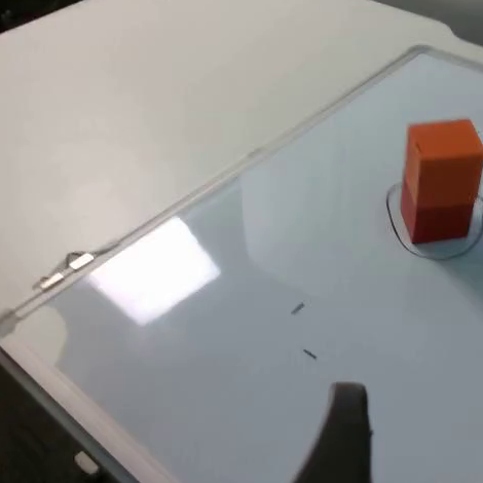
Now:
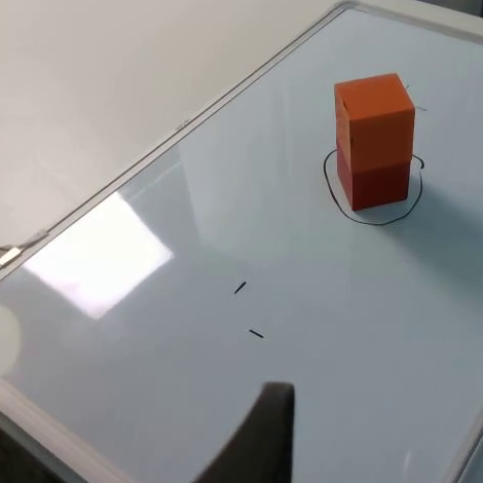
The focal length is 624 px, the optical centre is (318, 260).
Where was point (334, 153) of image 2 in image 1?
[399, 188]
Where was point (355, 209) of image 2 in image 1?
[415, 242]
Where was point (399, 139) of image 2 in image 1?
[466, 178]
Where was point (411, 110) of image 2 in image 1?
[481, 154]
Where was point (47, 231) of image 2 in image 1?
[119, 241]
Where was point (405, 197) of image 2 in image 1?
[465, 235]
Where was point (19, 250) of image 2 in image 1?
[91, 256]
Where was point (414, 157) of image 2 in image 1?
[478, 198]
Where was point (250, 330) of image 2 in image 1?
[304, 350]
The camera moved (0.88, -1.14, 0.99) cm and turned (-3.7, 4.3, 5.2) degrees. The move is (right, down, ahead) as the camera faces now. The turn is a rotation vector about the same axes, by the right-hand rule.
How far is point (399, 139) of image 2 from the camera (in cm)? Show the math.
In image 1: (466, 178)
Lens distortion: small
Corrected for the turn = (466, 178) rotated by (3.7, -4.3, -5.2) degrees = (409, 127)
Shift in y = 127 - 139 = -12 px
Pixels from centre = 127 - 260 = -133 px
Depth = (focal length * move down - pixels from centre * move ahead) / shift = (624 * (-1.14) - (-133) * 0.99) / (-12) = (-711.36 - (-131.67)) / (-12) = -579.69 / (-12) = 48.3 cm
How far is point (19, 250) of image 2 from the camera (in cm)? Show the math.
In image 1: (91, 256)
Lens distortion: small
Corrected for the turn = (91, 256) rotated by (3.7, -4.3, -5.2) degrees = (35, 238)
Shift in x = 35 - 19 = 16 px
Pixels from centre = 35 - 318 = -283 px
Depth = (focal length * move right - pixels from centre * move ahead) / shift = (624 * 0.88 - (-283) * 0.99) / 16 = (549.12 - (-280.17)) / 16 = 829.29 / 16 = 51.8 cm
